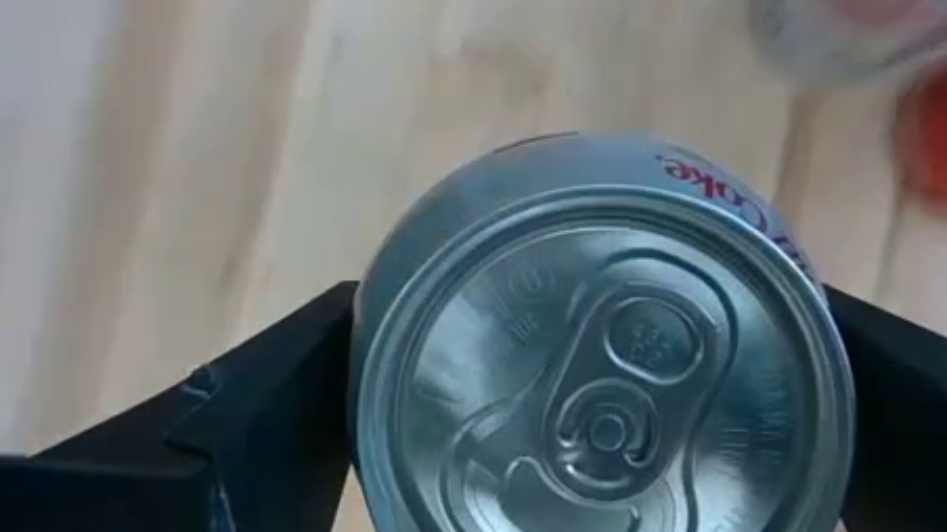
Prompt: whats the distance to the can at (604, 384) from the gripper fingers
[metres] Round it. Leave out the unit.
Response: 0.03

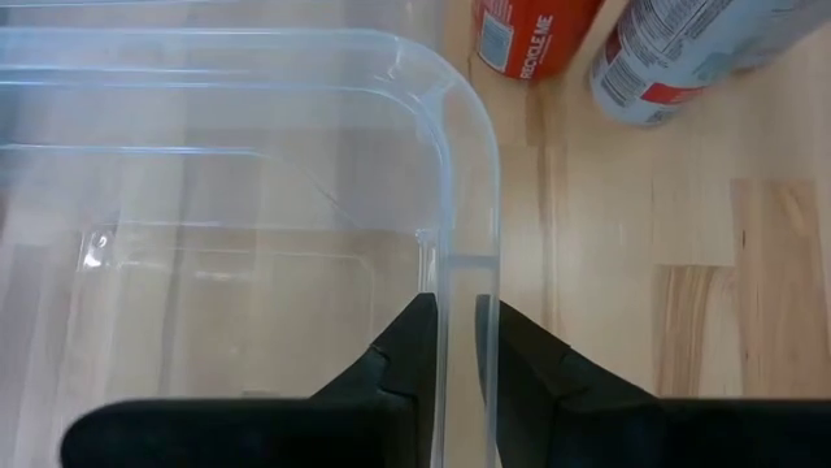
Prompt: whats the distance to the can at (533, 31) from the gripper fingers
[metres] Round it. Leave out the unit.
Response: 0.15

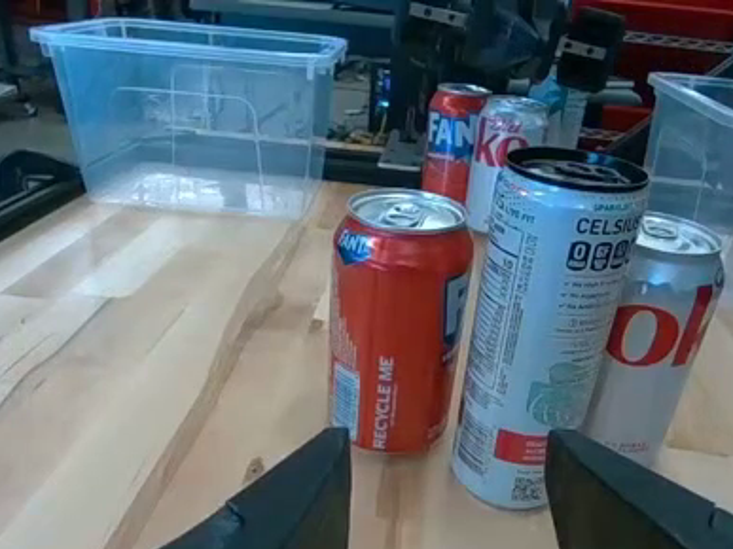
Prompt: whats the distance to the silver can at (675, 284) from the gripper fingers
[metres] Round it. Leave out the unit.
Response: 0.19

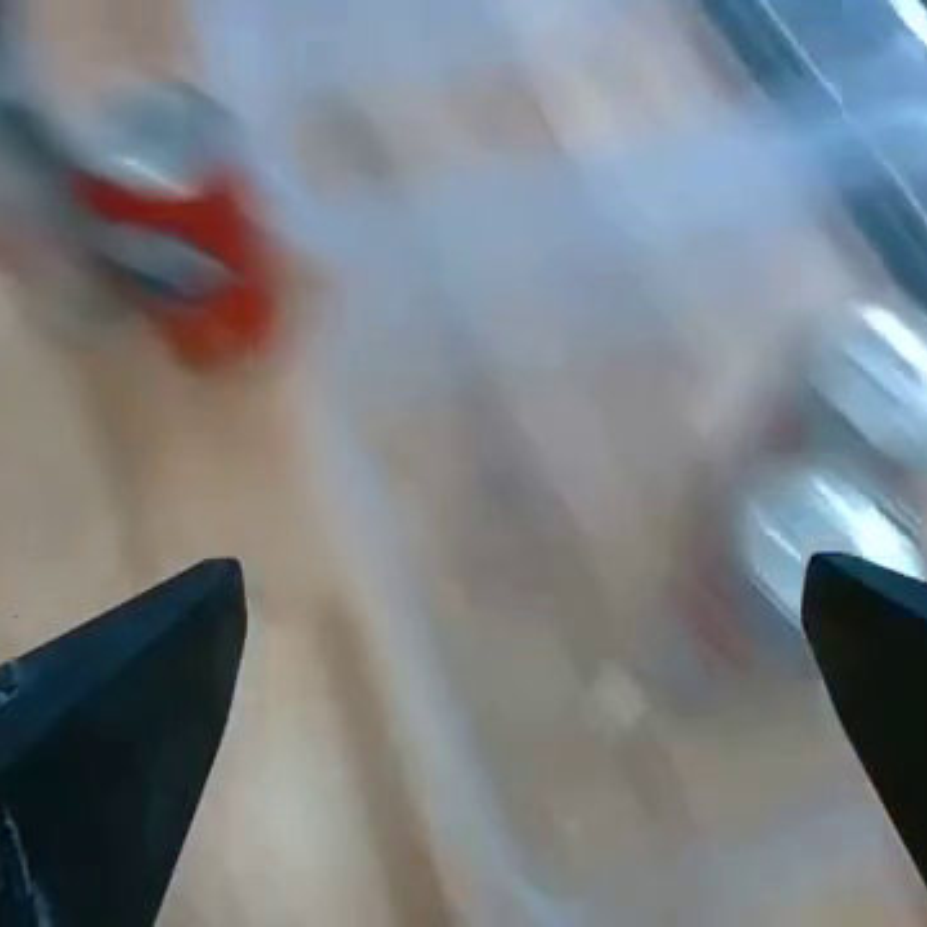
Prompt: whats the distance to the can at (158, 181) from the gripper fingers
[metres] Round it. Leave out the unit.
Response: 0.25

